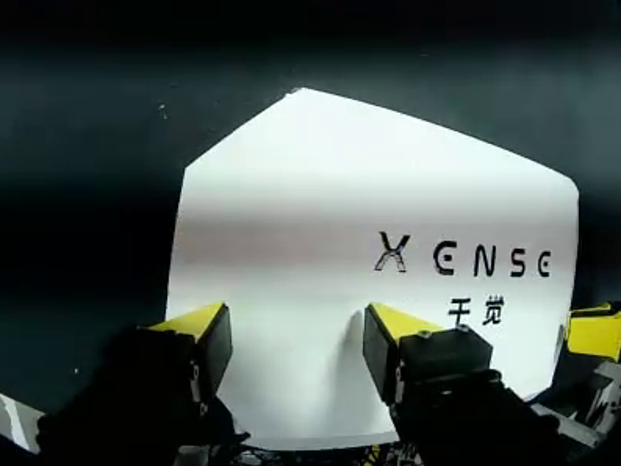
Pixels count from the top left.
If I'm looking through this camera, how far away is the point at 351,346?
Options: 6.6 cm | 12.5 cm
12.5 cm
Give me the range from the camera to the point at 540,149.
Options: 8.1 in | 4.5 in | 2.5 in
8.1 in
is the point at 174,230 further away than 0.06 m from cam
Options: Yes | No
Yes
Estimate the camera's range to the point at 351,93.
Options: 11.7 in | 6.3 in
6.3 in
